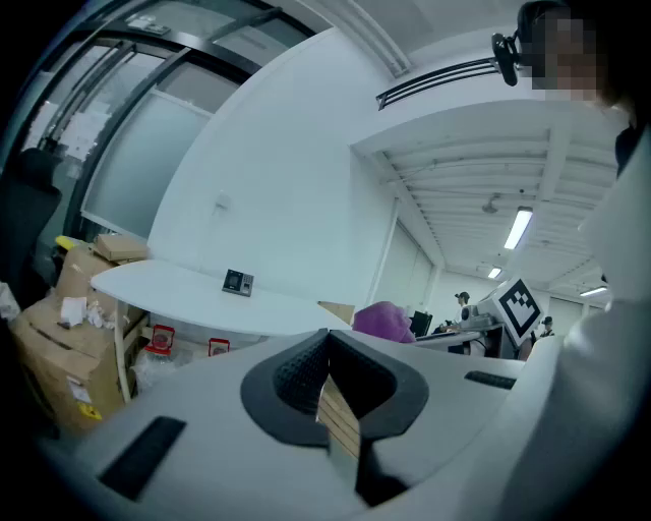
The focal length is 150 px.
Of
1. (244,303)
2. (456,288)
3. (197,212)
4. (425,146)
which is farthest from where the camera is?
(456,288)

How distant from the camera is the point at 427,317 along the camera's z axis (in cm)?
332.2

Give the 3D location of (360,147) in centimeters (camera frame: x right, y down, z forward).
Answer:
(38.7, -129.1, 149.8)

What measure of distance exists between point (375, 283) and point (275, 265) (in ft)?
4.956

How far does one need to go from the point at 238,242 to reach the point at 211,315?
0.675 m

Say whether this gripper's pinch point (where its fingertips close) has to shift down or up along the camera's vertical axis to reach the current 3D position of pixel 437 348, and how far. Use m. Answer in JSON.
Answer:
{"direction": "down", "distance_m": 0.045}

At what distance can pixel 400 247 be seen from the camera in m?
2.986

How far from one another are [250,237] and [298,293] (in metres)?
0.649

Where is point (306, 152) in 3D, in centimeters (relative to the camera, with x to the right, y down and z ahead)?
(-17.7, -95.9, 119.2)

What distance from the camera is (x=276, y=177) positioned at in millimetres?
1077

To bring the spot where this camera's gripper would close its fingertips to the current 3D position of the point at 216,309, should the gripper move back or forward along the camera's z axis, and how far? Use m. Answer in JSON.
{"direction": "forward", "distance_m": 0.390}

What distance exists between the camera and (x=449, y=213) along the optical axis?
2419mm

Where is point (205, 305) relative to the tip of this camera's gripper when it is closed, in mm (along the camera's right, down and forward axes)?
(-474, 123, 381)

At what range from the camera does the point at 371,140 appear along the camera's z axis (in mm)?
1373

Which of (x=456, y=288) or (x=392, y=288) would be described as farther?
(x=456, y=288)

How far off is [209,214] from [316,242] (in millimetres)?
905

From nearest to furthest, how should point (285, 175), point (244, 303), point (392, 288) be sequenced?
point (244, 303) < point (285, 175) < point (392, 288)

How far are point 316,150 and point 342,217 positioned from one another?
710mm

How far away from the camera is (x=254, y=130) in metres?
0.888

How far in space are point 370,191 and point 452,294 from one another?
16.176 ft

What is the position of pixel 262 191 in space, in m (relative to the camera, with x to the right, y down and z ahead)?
(-0.472, -0.508, 1.037)

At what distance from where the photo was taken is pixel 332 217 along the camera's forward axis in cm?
149.4

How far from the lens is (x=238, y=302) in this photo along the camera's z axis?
656 millimetres

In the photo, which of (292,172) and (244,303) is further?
(292,172)

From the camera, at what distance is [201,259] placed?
0.849 meters

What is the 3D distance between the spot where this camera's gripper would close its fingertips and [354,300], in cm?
192.9
